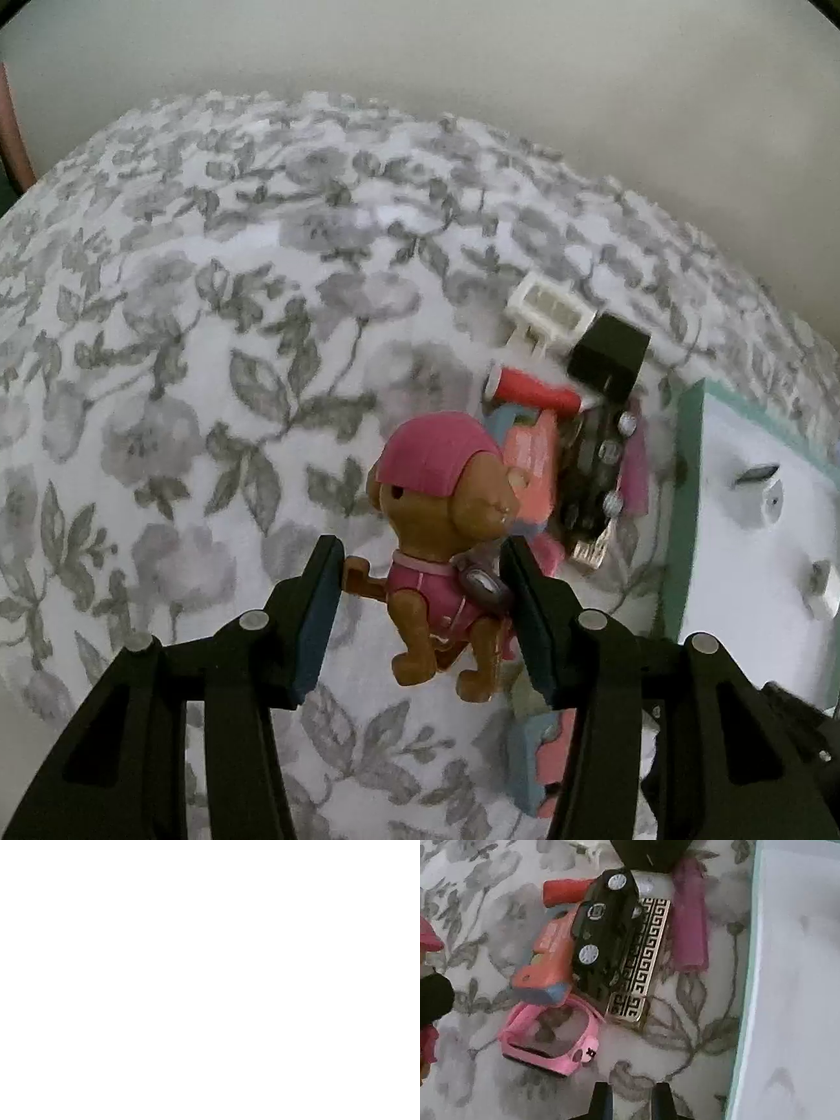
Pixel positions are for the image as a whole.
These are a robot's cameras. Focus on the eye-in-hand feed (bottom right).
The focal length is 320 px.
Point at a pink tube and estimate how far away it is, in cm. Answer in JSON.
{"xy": [692, 918], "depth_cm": 18.5}
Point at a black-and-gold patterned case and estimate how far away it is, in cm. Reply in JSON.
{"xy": [641, 964], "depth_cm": 17.8}
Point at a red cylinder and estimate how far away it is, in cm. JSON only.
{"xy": [565, 890], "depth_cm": 19.8}
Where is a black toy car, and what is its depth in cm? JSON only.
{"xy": [609, 928], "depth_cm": 15.6}
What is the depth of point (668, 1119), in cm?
9.4
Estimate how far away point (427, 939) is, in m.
0.126
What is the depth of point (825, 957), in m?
0.161
